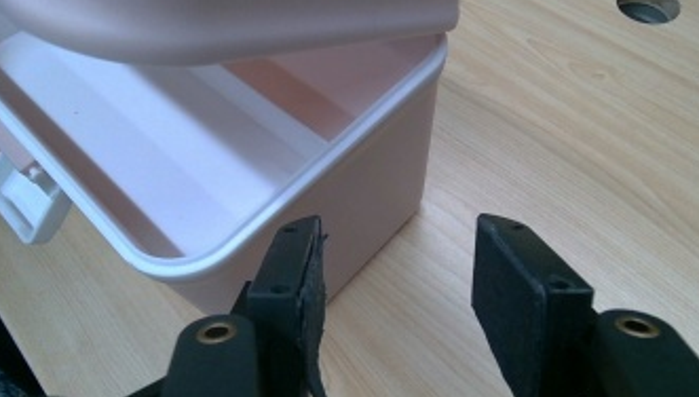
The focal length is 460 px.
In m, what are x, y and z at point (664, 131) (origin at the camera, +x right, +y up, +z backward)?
(0.221, 0.047, -0.316)

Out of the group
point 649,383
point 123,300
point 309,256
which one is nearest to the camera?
point 649,383

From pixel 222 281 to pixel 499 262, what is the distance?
0.12 metres

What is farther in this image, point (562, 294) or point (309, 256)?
point (309, 256)

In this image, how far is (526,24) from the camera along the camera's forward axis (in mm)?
383

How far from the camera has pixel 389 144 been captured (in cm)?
20.1

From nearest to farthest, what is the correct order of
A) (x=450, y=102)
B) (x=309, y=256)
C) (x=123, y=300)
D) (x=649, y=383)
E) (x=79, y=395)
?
1. (x=649, y=383)
2. (x=309, y=256)
3. (x=79, y=395)
4. (x=123, y=300)
5. (x=450, y=102)

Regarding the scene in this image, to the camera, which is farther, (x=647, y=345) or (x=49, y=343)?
(x=49, y=343)

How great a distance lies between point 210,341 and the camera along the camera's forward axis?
6.6 centimetres

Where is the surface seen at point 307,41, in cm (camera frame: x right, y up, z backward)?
(-1.2, 4.6, -13.6)

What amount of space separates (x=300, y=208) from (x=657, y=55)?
0.33 metres

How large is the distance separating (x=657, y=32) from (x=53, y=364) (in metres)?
0.49

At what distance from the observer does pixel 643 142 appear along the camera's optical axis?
0.31 metres

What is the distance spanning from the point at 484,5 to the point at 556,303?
1.272 feet

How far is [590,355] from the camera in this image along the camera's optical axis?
67 mm

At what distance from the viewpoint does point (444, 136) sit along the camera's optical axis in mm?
332

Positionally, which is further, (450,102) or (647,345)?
(450,102)

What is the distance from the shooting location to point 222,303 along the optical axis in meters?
0.19

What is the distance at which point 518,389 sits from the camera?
0.08 meters

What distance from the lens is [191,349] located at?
64 millimetres

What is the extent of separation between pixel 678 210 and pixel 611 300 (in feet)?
0.27

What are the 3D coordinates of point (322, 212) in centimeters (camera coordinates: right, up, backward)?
(-1.1, -0.6, -19.4)

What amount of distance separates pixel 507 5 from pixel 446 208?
210 mm
